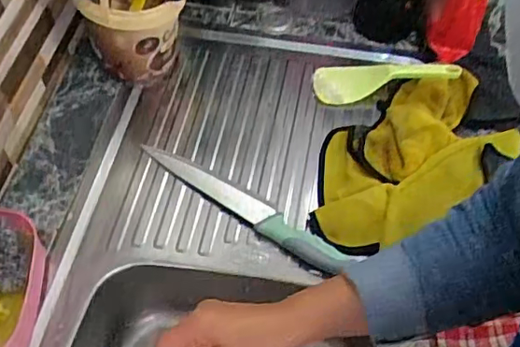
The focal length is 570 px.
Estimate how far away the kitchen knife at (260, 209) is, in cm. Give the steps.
Opposite edges: (142, 146), (345, 267)
Actual span parallel to the image plane: about 28.1 cm
Span in the image = sqrt((345 - 142)^2 + (267 - 146)^2) = 236 px
Depth = focal length * actual span / span in the image = 570 * 28.1 / 236 = 67.9 cm
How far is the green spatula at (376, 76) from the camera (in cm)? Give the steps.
Opposite edges: (311, 83), (460, 75)
Actual span parallel to the image plane: about 20.2 cm
Span in the image = sqrt((460 - 311)^2 + (83 - 75)^2) = 149 px
Depth = focal length * actual span / span in the image = 570 * 20.2 / 149 = 77.3 cm
